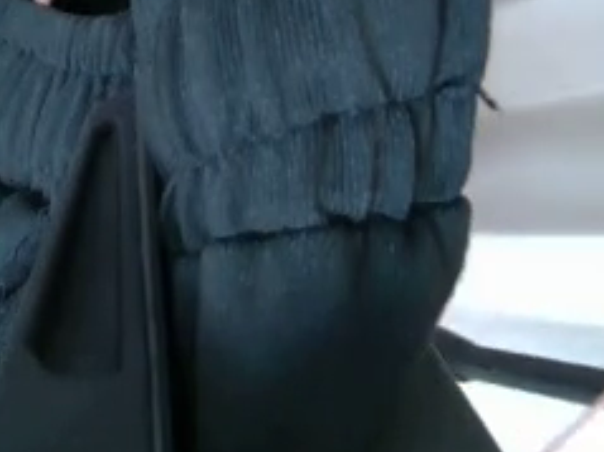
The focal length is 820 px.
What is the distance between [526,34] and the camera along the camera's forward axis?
728 millimetres

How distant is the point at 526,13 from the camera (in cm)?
70.5

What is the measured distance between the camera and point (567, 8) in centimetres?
67.8

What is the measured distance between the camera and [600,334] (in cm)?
82.3
